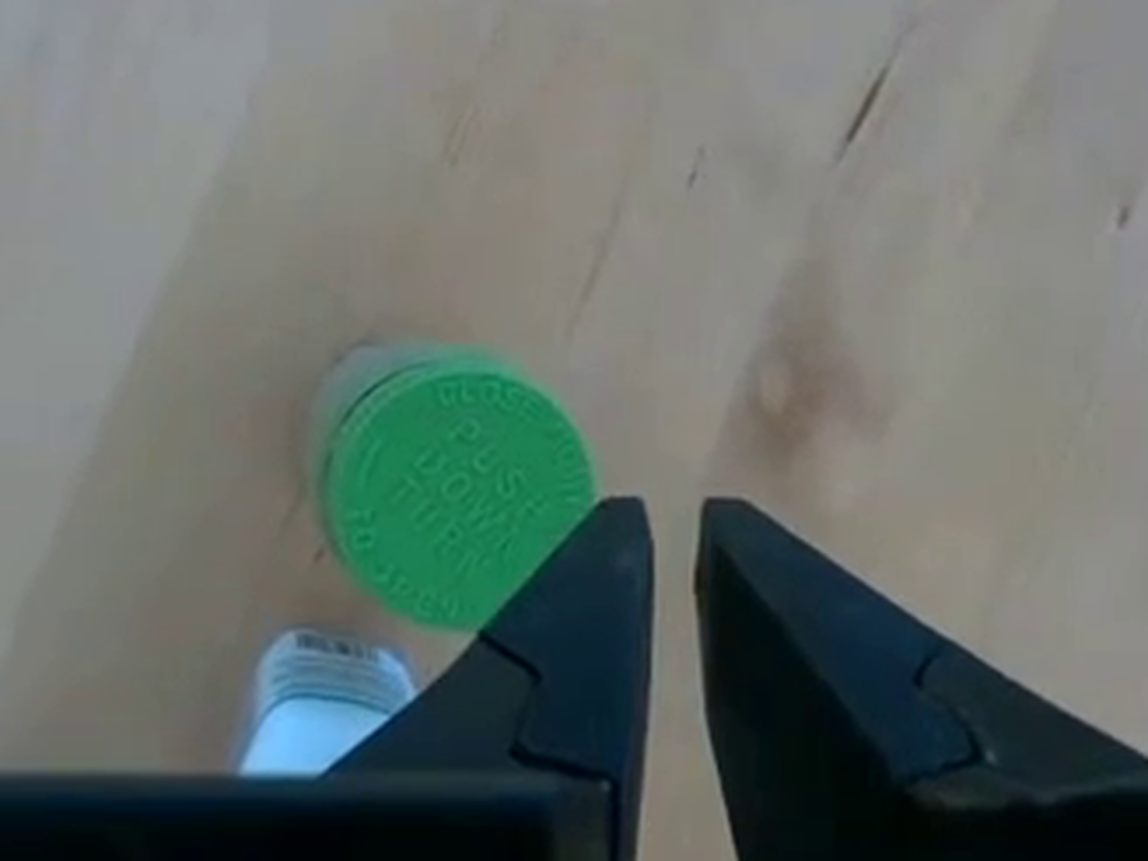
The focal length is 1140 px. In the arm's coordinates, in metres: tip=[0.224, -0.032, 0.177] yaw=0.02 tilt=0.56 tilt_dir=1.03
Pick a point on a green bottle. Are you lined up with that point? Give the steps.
Green bottle: pixel (449, 484)
Going straight down, the gripper lands at: (470, 542)
Gap right in the image ≈ -0.003 m
Gap up in the image ≈ 0.009 m
Image right, in the arm's axes = (cos(yaw), sin(yaw)) = (cos(0.02), sin(0.02)) = (1.000, 0.020)
Image up, in the arm's axes = (-sin(yaw), cos(yaw)) = (-0.020, 1.000)
Move = gap right · image right + gap up · image up = -0.003 · (1.000, 0.020) + 0.009 · (-0.020, 1.000) = (-0.003, 0.009) m
Goal = tip + move = (0.224, -0.032) + (-0.003, 0.009) = (0.221, -0.023) m
Distance to move = √((-0.003)² + 0.009²) = 0.009 m
Lined up (within 0.02 m)? 0.009 < 0.02, so yes
